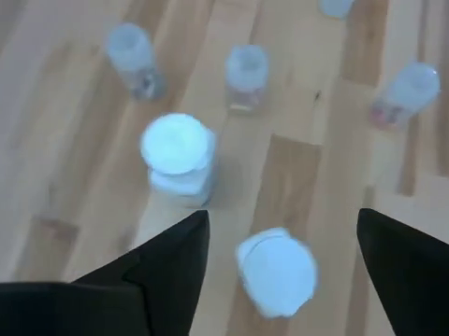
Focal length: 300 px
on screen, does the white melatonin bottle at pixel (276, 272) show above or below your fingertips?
below
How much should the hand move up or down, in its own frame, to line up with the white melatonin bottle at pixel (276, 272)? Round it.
down by 5 cm
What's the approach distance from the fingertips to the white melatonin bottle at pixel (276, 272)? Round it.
around 4 cm
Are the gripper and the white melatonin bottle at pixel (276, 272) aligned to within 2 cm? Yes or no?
no
